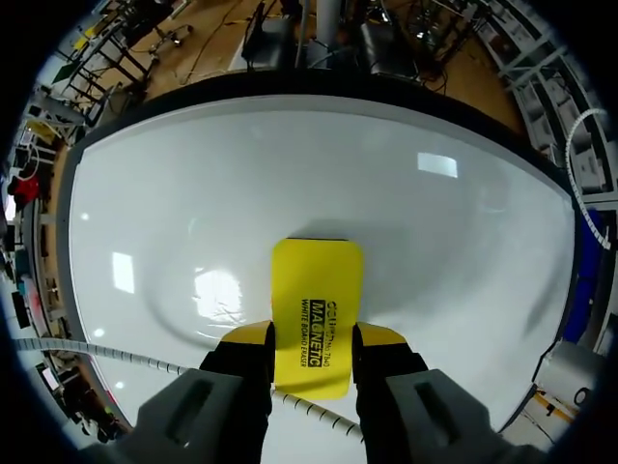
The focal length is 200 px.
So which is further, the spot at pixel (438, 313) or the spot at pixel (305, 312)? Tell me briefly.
The spot at pixel (438, 313), I'd say.

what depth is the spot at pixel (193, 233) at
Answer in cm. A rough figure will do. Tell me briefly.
The camera is 13 centimeters from the spot at pixel (193, 233).

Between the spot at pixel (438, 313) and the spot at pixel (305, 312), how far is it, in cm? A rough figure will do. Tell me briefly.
It comes to 11 centimeters.

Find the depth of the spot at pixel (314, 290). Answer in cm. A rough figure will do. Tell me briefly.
It's about 10 centimeters away.

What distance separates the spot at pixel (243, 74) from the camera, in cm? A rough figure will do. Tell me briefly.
I'd say 14 centimeters.

